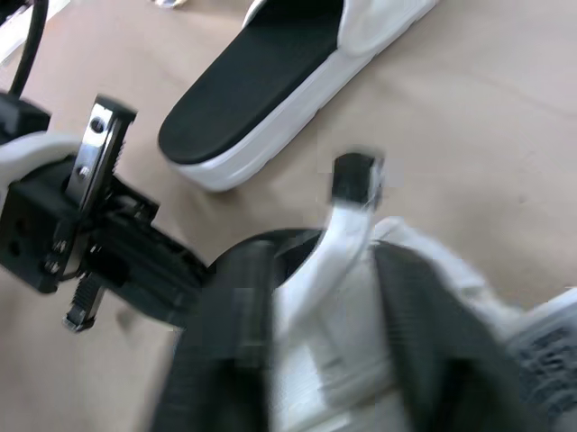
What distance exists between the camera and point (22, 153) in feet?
0.45

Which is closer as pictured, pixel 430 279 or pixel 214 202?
pixel 430 279

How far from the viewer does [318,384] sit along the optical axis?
0.300 feet

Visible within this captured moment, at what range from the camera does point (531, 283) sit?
0.385 ft

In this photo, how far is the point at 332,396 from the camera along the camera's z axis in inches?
3.48

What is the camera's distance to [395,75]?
0.606ft

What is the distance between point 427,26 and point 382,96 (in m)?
0.05

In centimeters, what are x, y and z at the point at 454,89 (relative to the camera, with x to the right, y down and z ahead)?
(7.8, -6.1, 16.6)

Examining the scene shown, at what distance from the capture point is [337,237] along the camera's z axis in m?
0.09

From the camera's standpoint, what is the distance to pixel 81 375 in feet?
0.58

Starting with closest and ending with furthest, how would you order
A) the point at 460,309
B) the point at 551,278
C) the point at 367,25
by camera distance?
the point at 460,309, the point at 551,278, the point at 367,25

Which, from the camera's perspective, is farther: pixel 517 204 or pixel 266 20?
pixel 266 20

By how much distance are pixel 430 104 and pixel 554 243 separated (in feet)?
0.27

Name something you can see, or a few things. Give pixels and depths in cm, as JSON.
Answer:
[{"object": "black-tipped strap", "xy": [347, 217], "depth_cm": 9.5}]

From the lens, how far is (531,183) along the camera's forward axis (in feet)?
0.43

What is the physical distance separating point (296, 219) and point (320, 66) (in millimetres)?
75

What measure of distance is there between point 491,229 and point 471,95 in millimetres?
68

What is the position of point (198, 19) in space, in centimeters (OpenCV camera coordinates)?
(-7.7, -16.9, 30.1)
